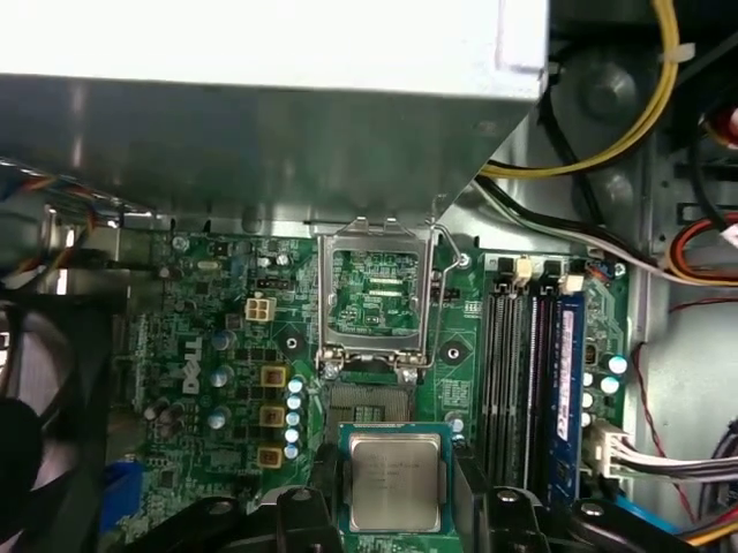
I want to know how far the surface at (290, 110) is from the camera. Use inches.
3.3 in.

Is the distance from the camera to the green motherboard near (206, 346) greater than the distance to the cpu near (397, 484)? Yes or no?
Yes.

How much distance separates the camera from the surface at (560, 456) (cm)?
19.1 cm.

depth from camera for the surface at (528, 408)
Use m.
0.206 m.

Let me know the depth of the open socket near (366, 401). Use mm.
209 mm.

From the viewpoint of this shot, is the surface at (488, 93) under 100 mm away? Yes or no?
Yes.

